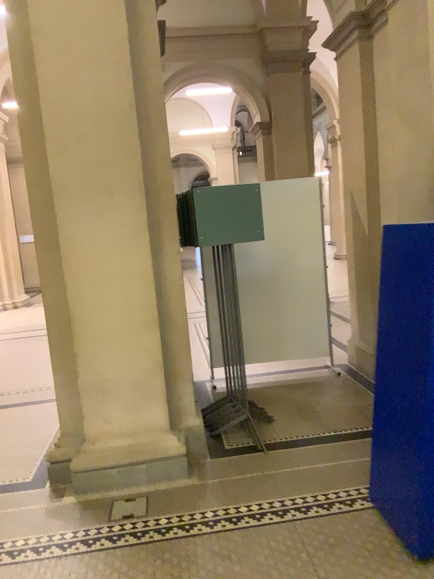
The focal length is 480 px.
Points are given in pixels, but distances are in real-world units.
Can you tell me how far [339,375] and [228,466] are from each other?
6.53ft

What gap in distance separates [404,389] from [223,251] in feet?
5.61

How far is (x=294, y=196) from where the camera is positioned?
15.4 ft

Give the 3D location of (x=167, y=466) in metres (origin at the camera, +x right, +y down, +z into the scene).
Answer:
(-0.31, 1.11, 2.99)

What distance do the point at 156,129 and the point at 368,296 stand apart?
254cm

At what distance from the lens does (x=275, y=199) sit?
4738mm

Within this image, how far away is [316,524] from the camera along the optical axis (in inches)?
95.3

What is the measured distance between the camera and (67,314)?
3.00 metres

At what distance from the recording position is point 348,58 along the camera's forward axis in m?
4.41

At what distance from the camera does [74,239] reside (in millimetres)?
2854

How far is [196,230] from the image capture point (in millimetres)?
3334

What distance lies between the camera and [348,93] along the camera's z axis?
4.54m

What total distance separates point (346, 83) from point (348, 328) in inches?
92.3

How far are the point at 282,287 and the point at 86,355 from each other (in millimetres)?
2396

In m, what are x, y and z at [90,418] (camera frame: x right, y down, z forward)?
(-0.79, 0.81, 2.97)

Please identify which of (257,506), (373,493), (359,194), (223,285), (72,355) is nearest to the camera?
(373,493)

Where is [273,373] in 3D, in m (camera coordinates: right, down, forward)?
(0.55, 0.85, 4.78)

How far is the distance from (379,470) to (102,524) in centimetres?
149

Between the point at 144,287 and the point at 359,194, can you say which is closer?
the point at 144,287

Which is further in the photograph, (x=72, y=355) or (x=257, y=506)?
(x=72, y=355)

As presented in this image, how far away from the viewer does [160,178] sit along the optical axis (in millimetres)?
3016

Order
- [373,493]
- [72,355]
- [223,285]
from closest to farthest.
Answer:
1. [373,493]
2. [72,355]
3. [223,285]

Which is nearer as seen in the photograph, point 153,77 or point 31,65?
point 31,65
